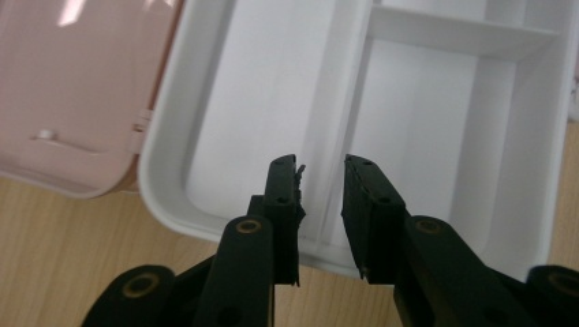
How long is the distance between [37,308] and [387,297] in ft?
0.954

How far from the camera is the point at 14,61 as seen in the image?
7.54 inches

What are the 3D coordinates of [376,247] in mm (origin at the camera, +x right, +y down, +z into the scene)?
(22, 21, 73)

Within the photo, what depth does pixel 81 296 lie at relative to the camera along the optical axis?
248 millimetres

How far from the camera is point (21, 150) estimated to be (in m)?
0.180

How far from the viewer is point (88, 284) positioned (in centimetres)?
24.9

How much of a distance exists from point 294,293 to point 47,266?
0.215 meters

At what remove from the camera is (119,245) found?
0.250 meters

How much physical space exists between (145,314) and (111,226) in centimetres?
24.2

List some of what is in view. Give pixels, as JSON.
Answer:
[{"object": "white tray", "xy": [226, 102]}]

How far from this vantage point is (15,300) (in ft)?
0.827

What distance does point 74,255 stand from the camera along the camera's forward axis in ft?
0.829

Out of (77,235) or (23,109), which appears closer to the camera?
(23,109)

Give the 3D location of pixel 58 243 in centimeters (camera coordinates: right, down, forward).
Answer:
(-20.1, 7.0, 25.5)

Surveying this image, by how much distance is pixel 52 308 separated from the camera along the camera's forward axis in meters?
0.249

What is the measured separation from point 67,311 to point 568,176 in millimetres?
419

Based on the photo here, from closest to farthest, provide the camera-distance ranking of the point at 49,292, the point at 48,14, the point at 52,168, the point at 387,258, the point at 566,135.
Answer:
the point at 387,258 < the point at 52,168 < the point at 48,14 < the point at 566,135 < the point at 49,292

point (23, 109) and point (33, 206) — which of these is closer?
point (23, 109)
